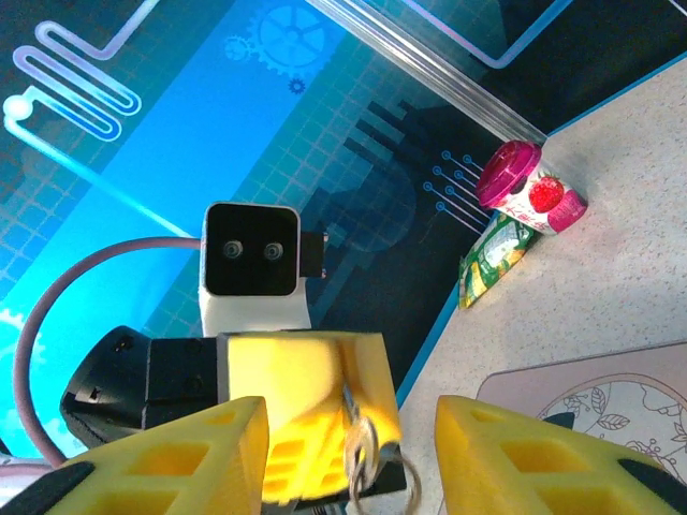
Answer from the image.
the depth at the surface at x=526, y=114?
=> 0.782 meters from the camera.
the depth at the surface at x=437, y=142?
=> 0.790 meters from the camera.
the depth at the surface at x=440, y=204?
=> 0.778 meters from the camera.
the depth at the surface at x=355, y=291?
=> 0.731 meters from the camera.
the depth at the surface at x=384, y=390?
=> 0.118 meters from the camera.
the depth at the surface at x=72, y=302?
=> 0.642 meters from the camera.
